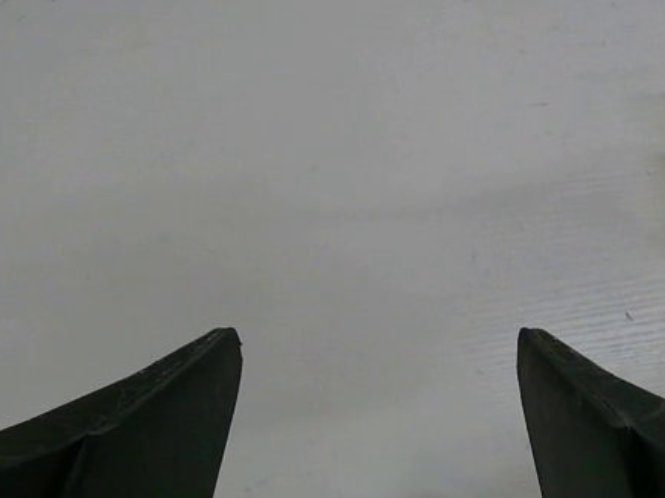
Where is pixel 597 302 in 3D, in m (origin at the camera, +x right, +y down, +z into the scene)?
(0.150, 0.030, 0.322)

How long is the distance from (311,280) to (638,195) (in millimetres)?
203

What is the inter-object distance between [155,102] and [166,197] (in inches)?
2.97

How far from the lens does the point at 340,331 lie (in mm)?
340

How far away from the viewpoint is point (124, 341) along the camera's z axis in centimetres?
36.0

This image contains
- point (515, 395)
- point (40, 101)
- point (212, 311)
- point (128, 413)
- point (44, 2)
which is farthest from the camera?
point (44, 2)

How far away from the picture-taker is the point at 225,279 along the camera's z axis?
365 mm

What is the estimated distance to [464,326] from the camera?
32.9 centimetres

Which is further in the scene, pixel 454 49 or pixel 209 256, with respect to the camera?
pixel 454 49

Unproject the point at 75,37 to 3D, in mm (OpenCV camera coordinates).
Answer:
(-186, -154, 462)

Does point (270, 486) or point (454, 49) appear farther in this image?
point (454, 49)

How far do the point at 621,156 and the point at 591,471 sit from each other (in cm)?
31.5

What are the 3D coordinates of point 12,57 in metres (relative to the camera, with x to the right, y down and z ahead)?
(-0.231, -0.139, 0.464)

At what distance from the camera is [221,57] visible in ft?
1.421

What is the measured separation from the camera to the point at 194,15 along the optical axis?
45.3cm

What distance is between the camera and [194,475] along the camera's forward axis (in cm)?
11.9

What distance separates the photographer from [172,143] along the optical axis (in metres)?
0.411

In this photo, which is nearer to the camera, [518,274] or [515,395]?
[515,395]

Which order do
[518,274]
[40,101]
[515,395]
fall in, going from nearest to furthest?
[515,395] < [518,274] < [40,101]

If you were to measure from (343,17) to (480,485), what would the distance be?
0.323 metres

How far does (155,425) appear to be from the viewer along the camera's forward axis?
4.04 inches

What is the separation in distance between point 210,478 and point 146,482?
3.5 cm

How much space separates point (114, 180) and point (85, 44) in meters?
0.121
